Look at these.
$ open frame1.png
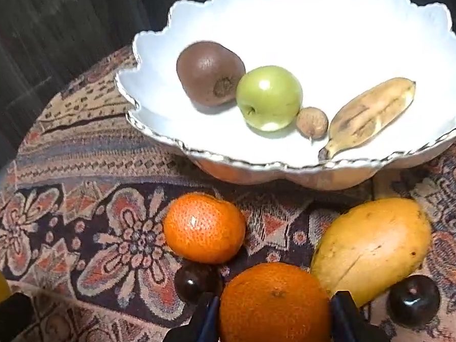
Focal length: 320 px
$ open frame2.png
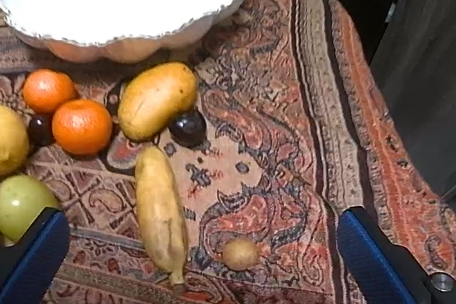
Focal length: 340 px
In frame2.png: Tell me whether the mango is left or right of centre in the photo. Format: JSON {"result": "left"}
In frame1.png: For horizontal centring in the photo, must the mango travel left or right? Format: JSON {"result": "left"}
